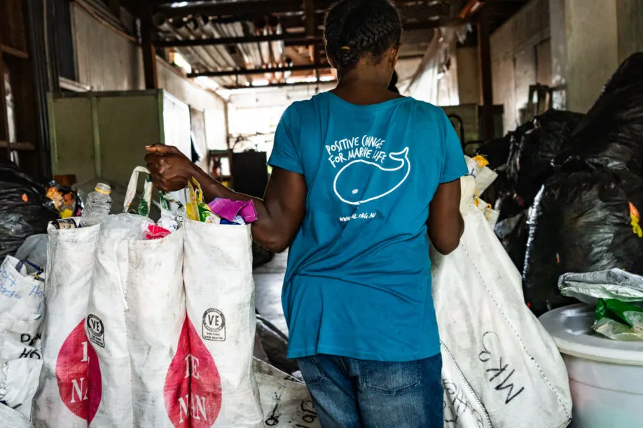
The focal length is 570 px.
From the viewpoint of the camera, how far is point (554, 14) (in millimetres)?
4283

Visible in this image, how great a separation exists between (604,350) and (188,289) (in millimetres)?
1042

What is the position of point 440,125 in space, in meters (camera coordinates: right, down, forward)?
(0.24, -0.18, 1.13)

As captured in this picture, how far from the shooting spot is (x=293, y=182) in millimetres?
1189

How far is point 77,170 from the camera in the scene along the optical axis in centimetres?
478

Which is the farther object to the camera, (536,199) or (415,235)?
(536,199)

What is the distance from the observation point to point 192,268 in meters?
1.16

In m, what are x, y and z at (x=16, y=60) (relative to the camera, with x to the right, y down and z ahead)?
(-2.37, -1.19, 4.44)

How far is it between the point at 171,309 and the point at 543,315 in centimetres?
123

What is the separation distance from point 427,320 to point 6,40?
14.4 feet

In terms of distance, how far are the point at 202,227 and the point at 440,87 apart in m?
10.4

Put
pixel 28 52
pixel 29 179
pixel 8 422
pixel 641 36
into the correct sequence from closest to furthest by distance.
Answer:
pixel 8 422 < pixel 29 179 < pixel 641 36 < pixel 28 52

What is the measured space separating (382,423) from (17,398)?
1067 mm

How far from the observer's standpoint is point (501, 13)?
889 centimetres

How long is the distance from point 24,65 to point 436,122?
4340 mm

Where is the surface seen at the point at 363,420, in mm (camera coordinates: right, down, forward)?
(84, 411, 1134)

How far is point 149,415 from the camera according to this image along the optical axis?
3.84ft

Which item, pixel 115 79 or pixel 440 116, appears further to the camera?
pixel 115 79

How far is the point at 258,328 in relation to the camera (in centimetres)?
271

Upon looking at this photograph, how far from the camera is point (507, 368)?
5.07ft

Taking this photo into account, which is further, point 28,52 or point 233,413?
point 28,52

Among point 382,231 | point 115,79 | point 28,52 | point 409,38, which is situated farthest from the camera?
point 409,38

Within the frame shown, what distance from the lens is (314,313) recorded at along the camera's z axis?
1114mm
